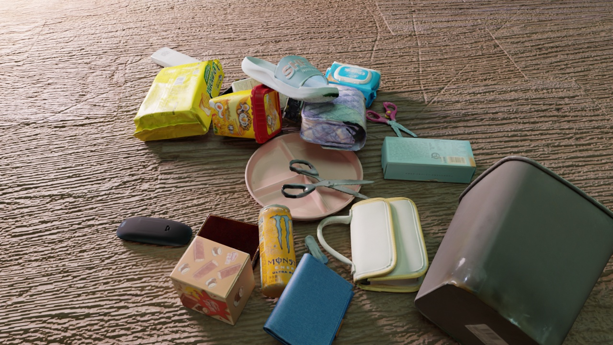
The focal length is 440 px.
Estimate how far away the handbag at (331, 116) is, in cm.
92.2
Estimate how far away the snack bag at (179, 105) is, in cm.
98.6
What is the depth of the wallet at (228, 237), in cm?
76.6
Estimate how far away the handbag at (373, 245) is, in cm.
74.2
